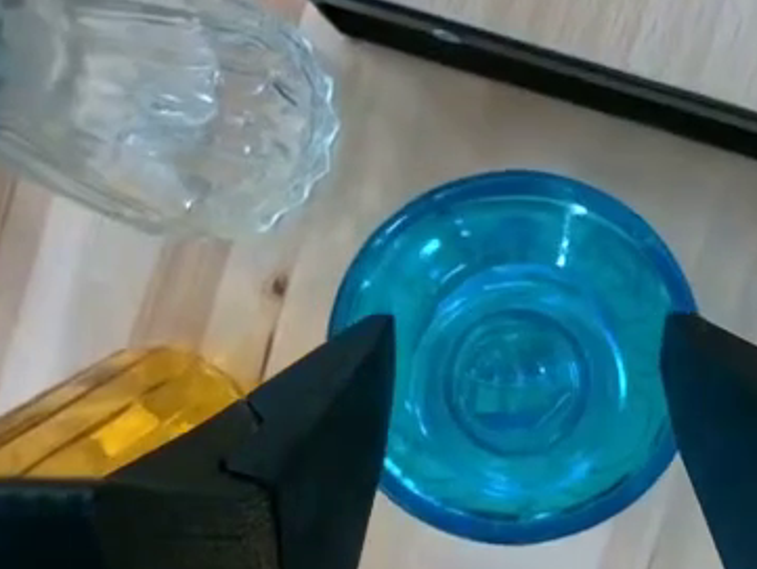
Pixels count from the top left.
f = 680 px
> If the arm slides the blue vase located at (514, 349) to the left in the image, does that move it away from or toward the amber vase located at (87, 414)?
Toward
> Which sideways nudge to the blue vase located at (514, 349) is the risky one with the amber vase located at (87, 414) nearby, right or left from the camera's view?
Left
